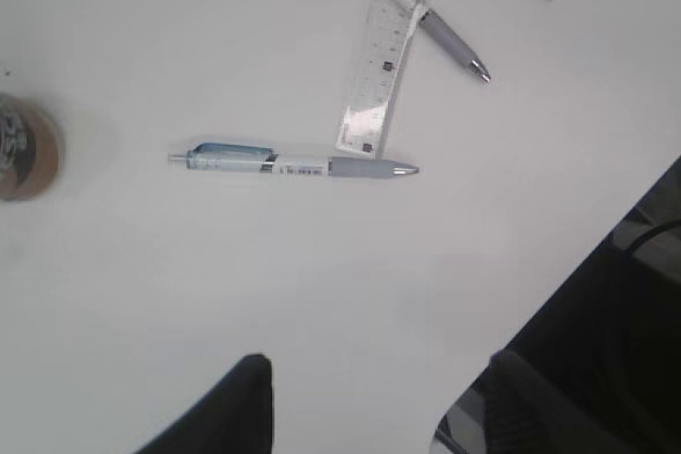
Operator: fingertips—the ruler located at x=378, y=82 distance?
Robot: The gap between the jaw tips and the ruler located at x=378, y=82 is about 0.259 meters.
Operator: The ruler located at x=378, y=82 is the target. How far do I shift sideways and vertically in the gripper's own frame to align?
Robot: To line the gripper up with the ruler located at x=378, y=82 in its own frame, it should move 0.001 meters right and 0.040 meters up.
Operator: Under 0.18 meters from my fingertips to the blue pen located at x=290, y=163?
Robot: No
